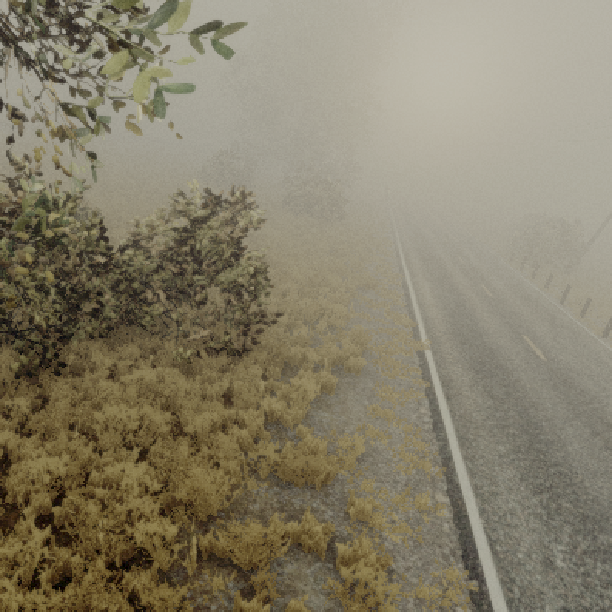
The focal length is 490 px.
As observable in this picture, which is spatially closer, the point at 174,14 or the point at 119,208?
the point at 174,14

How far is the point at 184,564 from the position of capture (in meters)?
5.50

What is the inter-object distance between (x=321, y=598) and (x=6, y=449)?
4742 millimetres

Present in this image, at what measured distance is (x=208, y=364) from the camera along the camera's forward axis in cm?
1017

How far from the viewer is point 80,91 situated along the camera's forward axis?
15.9 ft

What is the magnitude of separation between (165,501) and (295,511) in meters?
1.84

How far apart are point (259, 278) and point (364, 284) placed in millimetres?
10710

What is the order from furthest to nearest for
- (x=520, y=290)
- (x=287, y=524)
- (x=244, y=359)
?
(x=520, y=290)
(x=244, y=359)
(x=287, y=524)

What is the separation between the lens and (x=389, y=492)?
810cm

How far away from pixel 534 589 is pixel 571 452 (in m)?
4.55

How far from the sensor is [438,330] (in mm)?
16498

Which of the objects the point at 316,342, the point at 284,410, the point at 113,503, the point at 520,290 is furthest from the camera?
the point at 520,290

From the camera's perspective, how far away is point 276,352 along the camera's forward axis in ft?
36.3

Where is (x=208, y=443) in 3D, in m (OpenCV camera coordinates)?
(-1.52, 2.11, 7.41)

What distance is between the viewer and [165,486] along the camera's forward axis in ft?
22.9

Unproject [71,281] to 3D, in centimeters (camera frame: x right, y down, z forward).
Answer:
(-432, -45, 857)

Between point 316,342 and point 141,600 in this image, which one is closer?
point 141,600

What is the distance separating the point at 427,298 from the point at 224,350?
1146 centimetres

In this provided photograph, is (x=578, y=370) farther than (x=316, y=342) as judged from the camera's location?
Yes

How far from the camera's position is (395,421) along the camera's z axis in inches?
409

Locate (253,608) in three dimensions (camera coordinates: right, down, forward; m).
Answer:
(-0.57, 3.17, 5.12)
